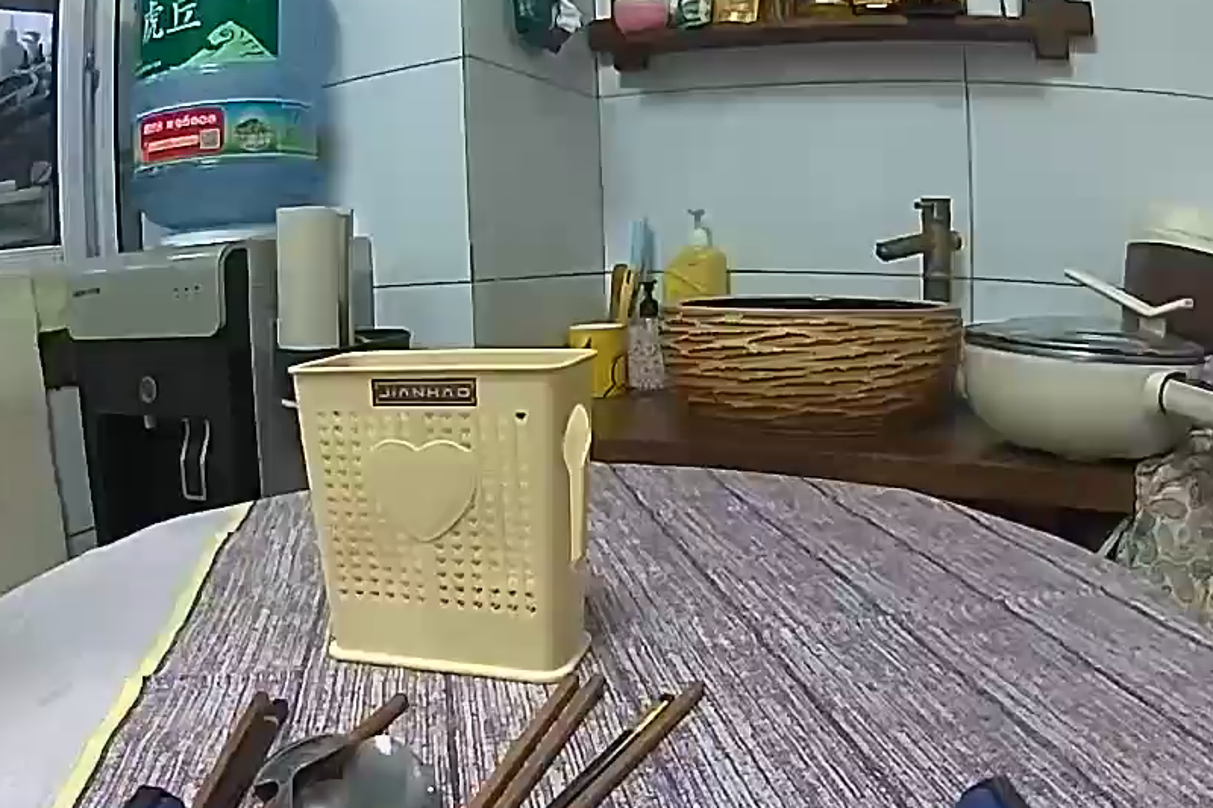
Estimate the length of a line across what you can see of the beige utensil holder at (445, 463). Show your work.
True size ≈ 13.7 cm
Opposite edges: (314, 514), (584, 514)
Size in the image = 584 − 314 = 270 px
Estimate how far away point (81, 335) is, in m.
1.107
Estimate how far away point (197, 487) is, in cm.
110.8
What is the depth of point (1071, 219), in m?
1.155
